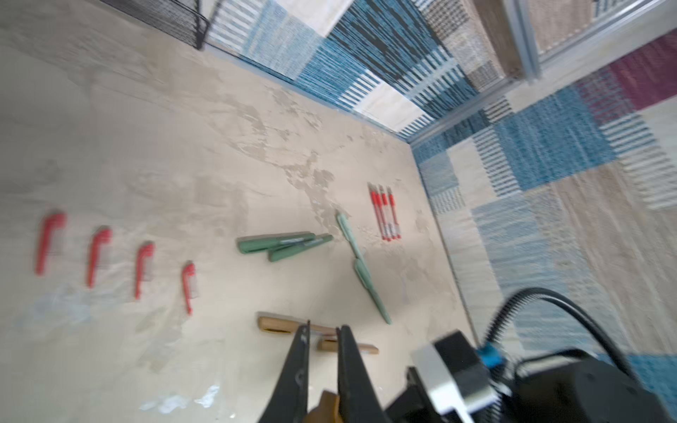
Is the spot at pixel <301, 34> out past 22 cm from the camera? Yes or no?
Yes
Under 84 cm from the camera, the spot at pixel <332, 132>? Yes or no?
Yes
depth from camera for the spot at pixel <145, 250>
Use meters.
0.253 m
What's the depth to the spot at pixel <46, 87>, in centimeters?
24.4 cm
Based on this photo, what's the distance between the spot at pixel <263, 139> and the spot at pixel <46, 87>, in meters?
0.251 m
